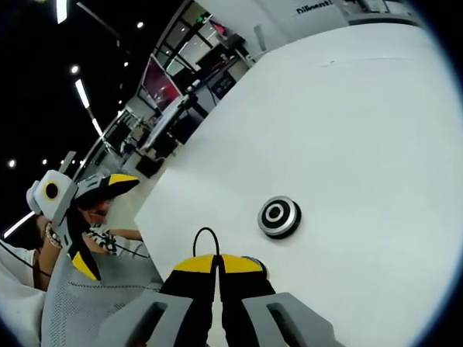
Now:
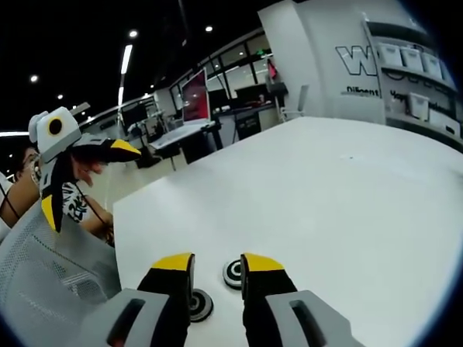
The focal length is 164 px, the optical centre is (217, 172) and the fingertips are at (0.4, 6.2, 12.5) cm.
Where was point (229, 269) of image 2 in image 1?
[262, 220]
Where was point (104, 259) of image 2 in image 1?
[144, 272]
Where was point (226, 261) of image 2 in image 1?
[257, 213]
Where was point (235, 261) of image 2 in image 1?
[266, 207]
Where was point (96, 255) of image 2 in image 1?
[137, 272]
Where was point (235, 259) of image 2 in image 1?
[264, 206]
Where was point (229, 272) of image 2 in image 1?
[263, 223]
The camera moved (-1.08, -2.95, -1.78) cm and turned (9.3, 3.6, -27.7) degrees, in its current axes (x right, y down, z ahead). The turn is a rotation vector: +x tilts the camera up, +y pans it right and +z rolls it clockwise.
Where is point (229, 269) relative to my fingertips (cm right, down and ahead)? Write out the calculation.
Match in image 1: (262, 220)
Lens distortion: large, but it has little effect on this depth
Corrected for the turn = (262, 220) rotated by (-9.3, -3.6, 27.7) degrees = (219, 263)
Parallax in x = 219 - 229 = -10 px
Pixels from centre = 219 - 217 = 2 px
Depth = (focal length * move right - pixels from centre * move ahead) / parallax = (164 * (-1.08) - 2 * (-1.78)) / (-10) = (-177.12 - (-3.56)) / (-10) = -173.56 / (-10) = 17.4 cm
Right of the camera ~ 1.4 cm
Down from the camera ~ 11.8 cm
From the fingertips = (right, down, depth) - fingertips = (1.4, 11.8, 17.4) - (0.4, 6.2, 12.5) = (1.0, 5.6, 4.9) cm
Would the fingertips close on that exact spot? no
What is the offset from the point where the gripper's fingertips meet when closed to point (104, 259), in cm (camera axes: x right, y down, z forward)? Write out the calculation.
Match in image 1: (144, 272)
Lens distortion: too large to triangulate
Depth ~ 22.5 cm
Right of the camera ~ -21.6 cm
Down from the camera ~ 16.6 cm
From the fingertips = (right, down, depth) - fingertips = (-21.6, 16.6, 22.5) - (0.4, 6.2, 12.5) = (-22.0, 10.4, 10.0) cm
Would the fingertips close on that exact spot? no
